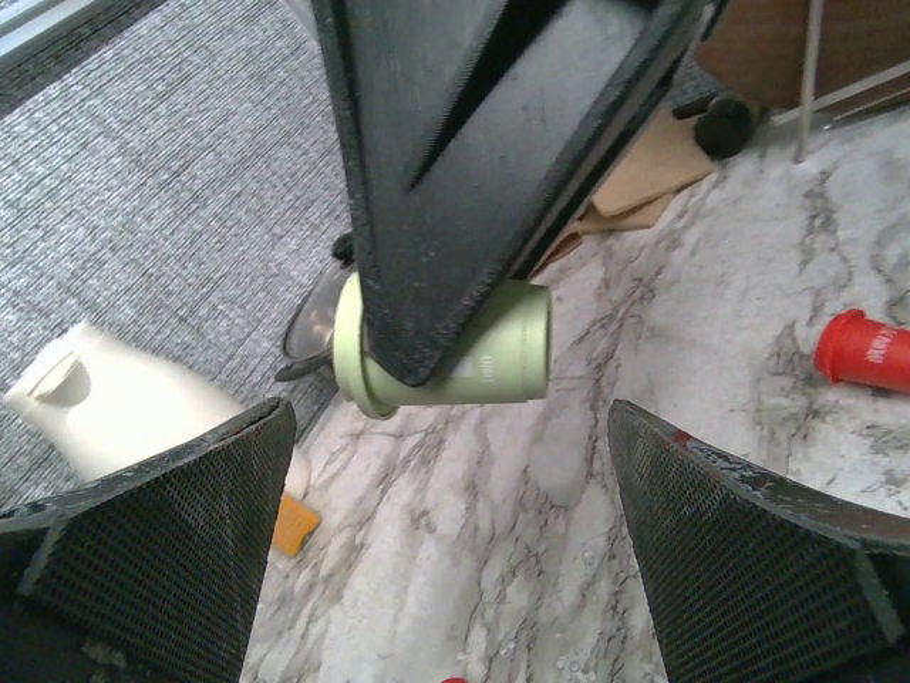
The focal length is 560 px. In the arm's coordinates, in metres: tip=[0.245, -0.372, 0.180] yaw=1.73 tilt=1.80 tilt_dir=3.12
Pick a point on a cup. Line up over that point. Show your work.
Cup: at (860, 349)
Going straight down, the gripper lands at: (704, 669)
Offset right in the picture ≈ 0.123 m
Offset up in the picture ≈ 0.090 m
Picture right, in the arm's axes = (cos(yaw), sin(yaw)) = (cos(1.73), sin(1.73)) = (-0.159, 0.987)
Picture up, in the arm's axes = (-sin(yaw), cos(yaw)) = (-0.987, -0.159)
Move = offset right × picture right + offset up × picture up = 0.123 × (-0.159, 0.987) + 0.090 × (-0.987, -0.159) = (-0.108, 0.107) m
Target = tip + move = (0.245, -0.372) + (-0.108, 0.107) = (0.137, -0.265) m
Length of the move = √((-0.108)² + 0.107²) = 0.152 m
Lined up to begin with (within 0.02 m)? 0.152 ≥ 0.02, so no
